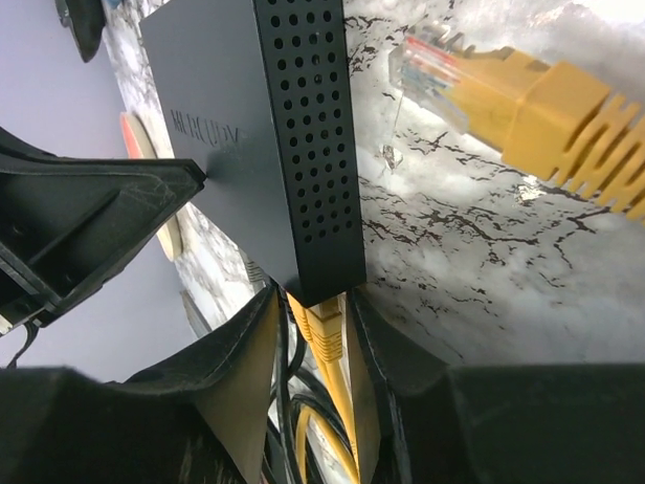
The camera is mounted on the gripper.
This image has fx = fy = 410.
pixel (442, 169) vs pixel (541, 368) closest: Pixel (541, 368)
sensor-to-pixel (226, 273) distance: 35 centimeters
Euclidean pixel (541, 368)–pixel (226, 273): 33 centimeters
